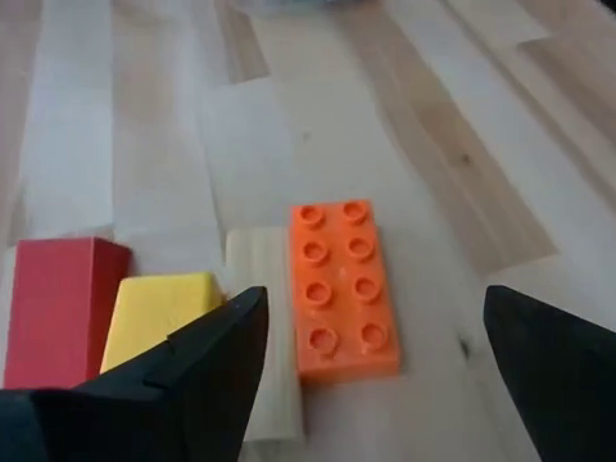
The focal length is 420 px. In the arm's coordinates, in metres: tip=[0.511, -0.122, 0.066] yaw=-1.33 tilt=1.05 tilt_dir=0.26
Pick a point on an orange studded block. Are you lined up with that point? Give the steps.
Orange studded block: pixel (340, 289)
Going straight down, the gripper lands at: (373, 349)
Offset right in the picture ≈ -0.010 m
Offset up in the picture ≈ 0.020 m
Picture right, in the arm's axes = (cos(yaw), sin(yaw)) = (cos(-1.33), sin(-1.33)) = (0.238, -0.971)
Picture up, in the arm's axes = (-sin(yaw), cos(yaw)) = (0.971, 0.238)
Move = offset right × picture right + offset up × picture up = -0.010 × (0.238, -0.971) + 0.020 × (0.971, 0.238) = (0.017, 0.014) m
Goal = tip + move = (0.511, -0.122) + (0.017, 0.014) = (0.528, -0.108) m
Distance to move = √(0.017² + 0.014²) = 0.022 m
Lined up (within 0.02 m)? 0.022 ≥ 0.02, so no
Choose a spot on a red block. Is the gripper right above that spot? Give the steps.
Red block: pixel (62, 308)
Going straight down, the gripper lands at: (373, 349)
Offset right in the picture ≈ -0.099 m
Offset up in the picture ≈ 0.011 m
Picture right, in the arm's axes = (cos(yaw), sin(yaw)) = (cos(-1.33), sin(-1.33)) = (0.238, -0.971)
Picture up, in the arm's axes = (-sin(yaw), cos(yaw)) = (0.971, 0.238)
Move = offset right × picture right + offset up × picture up = -0.099 × (0.238, -0.971) + 0.011 × (0.971, 0.238) = (-0.013, 0.099) m
Goal = tip + move = (0.511, -0.122) + (-0.013, 0.099) = (0.498, -0.023) m
Distance to move = √((-0.013)² + 0.099²) = 0.100 m
Lined up (within 0.02 m)? 0.100 ≥ 0.02, so no
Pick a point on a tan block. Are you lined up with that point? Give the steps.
Tan block: pixel (281, 349)
Going straight down, the gripper lands at: (373, 349)
Offset right in the picture ≈ -0.032 m
Offset up in the picture ≈ 0.008 m
Picture right, in the arm's axes = (cos(yaw), sin(yaw)) = (cos(-1.33), sin(-1.33)) = (0.238, -0.971)
Picture up, in the arm's axes = (-sin(yaw), cos(yaw)) = (0.971, 0.238)
Move = offset right × picture right + offset up × picture up = -0.032 × (0.238, -0.971) + 0.008 × (0.971, 0.238) = (0.000, 0.033) m
Goal = tip + move = (0.511, -0.122) + (0.000, 0.033) = (0.511, -0.089) m
Distance to move = √(0.000² + 0.033²) = 0.033 m
Lined up (within 0.02 m)? 0.033 ≥ 0.02, so no
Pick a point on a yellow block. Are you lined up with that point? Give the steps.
Yellow block: pixel (161, 320)
Going straight down, the gripper lands at: (373, 349)
Offset right in the picture ≈ -0.064 m
Offset up in the picture ≈ 0.004 m
Picture right, in the arm's axes = (cos(yaw), sin(yaw)) = (cos(-1.33), sin(-1.33)) = (0.238, -0.971)
Picture up, in the arm's axes = (-sin(yaw), cos(yaw)) = (0.971, 0.238)
Move = offset right × picture right + offset up × picture up = -0.064 × (0.238, -0.971) + 0.004 × (0.971, 0.238) = (-0.011, 0.063) m
Goal = tip + move = (0.511, -0.122) + (-0.011, 0.063) = (0.500, -0.059) m
Distance to move = √((-0.011)² + 0.063²) = 0.064 m
Lined up (within 0.02 m)? 0.064 ≥ 0.02, so no
